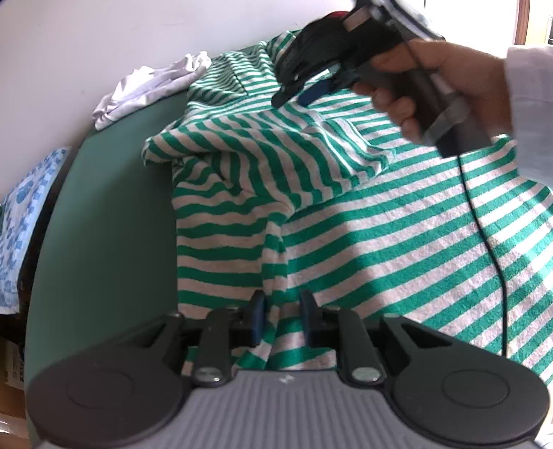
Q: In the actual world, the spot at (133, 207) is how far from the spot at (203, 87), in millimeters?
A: 220 mm
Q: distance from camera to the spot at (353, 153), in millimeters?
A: 230 mm
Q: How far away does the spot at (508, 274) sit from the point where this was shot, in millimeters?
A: 144 mm
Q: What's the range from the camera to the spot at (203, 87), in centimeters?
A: 36.6 cm
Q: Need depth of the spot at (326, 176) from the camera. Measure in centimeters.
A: 21.1 cm
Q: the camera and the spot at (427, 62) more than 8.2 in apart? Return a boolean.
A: False
